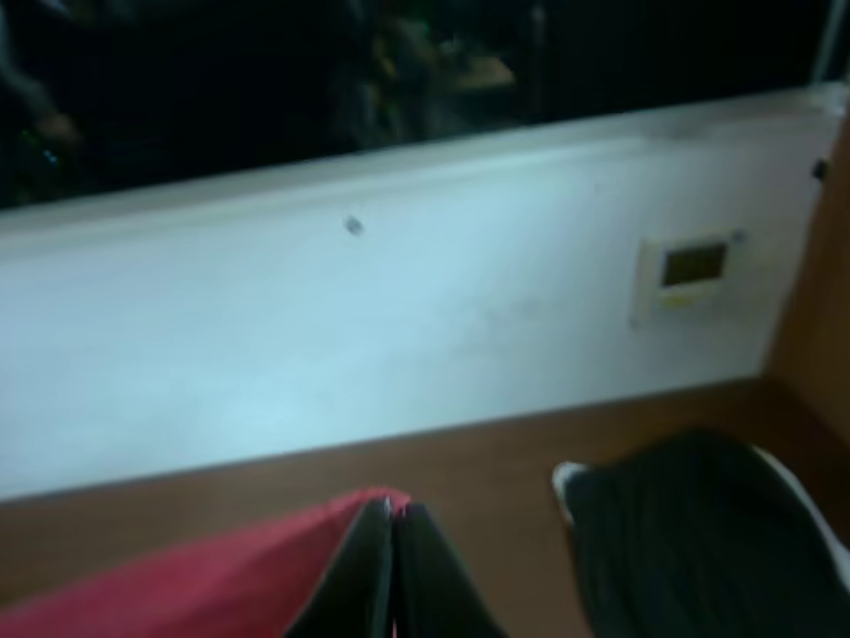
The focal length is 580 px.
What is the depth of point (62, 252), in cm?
62.5
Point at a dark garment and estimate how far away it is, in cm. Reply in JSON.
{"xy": [705, 560], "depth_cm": 60.7}
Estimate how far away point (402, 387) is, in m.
0.786
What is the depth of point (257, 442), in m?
0.813
